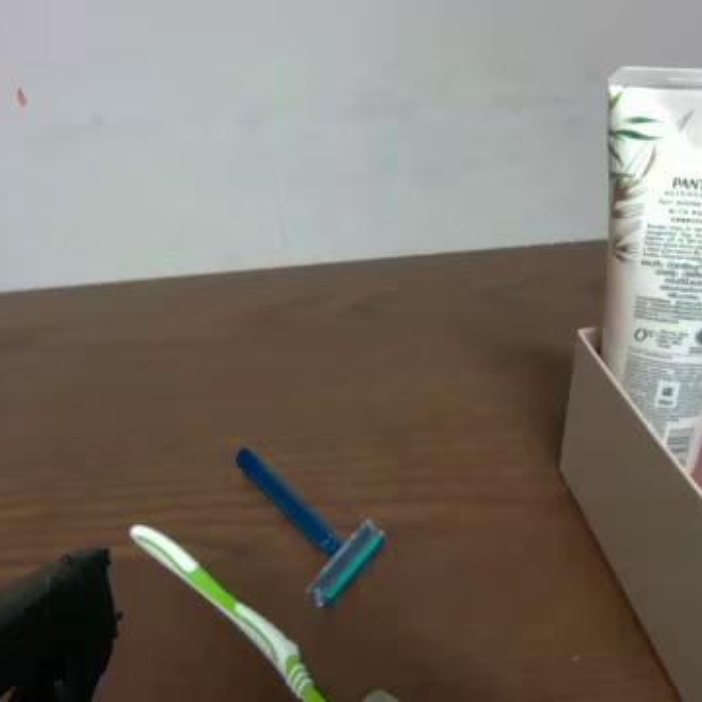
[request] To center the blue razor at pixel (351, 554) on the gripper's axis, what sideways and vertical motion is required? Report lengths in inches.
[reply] left 1.0 in and down 5.8 in
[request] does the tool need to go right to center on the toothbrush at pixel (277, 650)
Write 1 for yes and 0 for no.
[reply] 0
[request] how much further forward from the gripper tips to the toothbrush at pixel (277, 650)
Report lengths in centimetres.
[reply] about 10.7 cm
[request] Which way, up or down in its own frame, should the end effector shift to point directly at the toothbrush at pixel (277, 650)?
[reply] down
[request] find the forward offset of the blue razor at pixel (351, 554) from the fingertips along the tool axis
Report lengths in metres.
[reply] about 0.158 m
